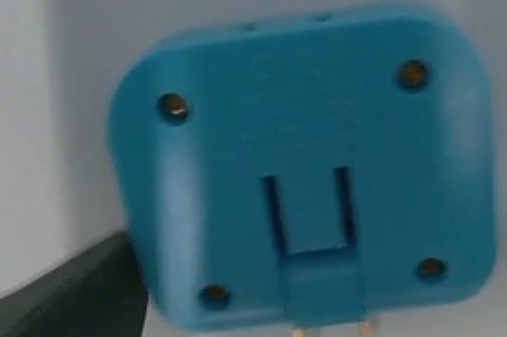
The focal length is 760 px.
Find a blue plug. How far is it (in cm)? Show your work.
Position in the image: (307, 156)
Opposite edges: (128, 224), (493, 175)
Span in the image = √((493 − 128)² + (224 − 175)²) = 368 px
Real span ≈ 7.2 cm
Distance = focal length × real span ÷ span in the image = 760 × 7.2 ÷ 368 = 14.9 cm
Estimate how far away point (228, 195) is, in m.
0.145
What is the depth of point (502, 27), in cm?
15.3
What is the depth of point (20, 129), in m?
0.161
